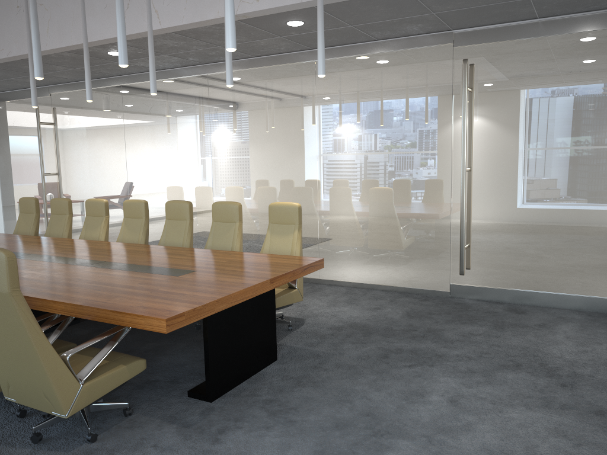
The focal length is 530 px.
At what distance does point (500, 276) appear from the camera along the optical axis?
6.85 m

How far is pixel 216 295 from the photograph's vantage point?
3967 mm

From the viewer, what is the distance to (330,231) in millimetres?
7927

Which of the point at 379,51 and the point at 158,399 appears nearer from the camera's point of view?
the point at 158,399

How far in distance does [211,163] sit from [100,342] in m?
4.00

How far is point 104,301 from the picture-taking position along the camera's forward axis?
3884mm

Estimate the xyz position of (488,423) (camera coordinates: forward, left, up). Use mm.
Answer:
(3759, -1320, -1401)

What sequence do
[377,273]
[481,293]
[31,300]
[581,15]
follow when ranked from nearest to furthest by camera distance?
[31,300] < [581,15] < [481,293] < [377,273]

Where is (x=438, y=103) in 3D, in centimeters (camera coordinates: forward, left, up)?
(693, -178, 164)

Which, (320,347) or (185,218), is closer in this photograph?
(320,347)

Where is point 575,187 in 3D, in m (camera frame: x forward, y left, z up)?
(6.31, -3.27, 0.48)

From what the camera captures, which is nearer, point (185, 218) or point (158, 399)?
point (158, 399)

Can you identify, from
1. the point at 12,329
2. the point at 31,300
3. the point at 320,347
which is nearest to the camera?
the point at 12,329

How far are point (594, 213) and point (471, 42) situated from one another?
2.58m

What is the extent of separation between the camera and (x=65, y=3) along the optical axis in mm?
6981

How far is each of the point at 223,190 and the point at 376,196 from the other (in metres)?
2.72

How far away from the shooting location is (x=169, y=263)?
17.4 feet

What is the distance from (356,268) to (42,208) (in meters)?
7.20

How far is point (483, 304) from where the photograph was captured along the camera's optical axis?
6775 millimetres

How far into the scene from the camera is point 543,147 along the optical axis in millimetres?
6423

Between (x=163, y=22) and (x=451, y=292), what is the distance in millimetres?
5050

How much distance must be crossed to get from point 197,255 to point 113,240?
5.13 meters

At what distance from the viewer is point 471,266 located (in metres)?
7.02
